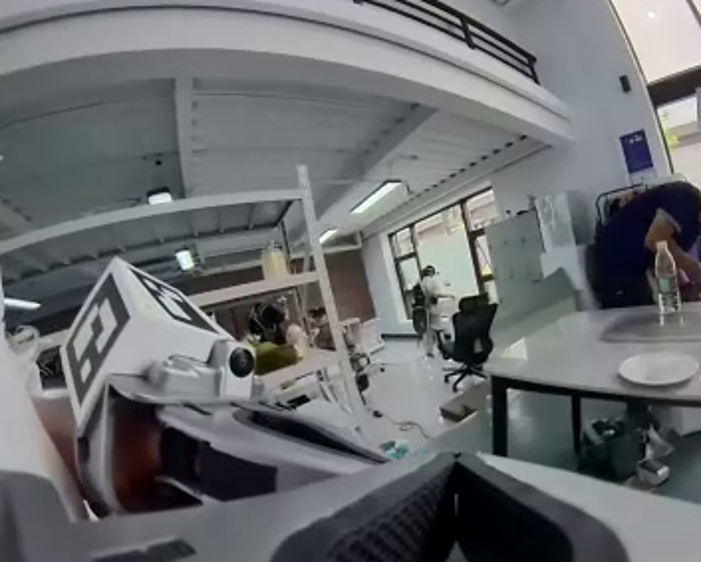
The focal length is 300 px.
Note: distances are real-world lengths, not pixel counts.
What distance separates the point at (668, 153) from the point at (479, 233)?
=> 3.09 m
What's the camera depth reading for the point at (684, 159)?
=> 1.91 m
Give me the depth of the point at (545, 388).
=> 0.54 m
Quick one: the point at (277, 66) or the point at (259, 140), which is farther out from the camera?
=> the point at (259, 140)
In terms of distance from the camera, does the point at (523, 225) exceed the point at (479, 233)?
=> no
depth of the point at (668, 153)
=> 2.01 m
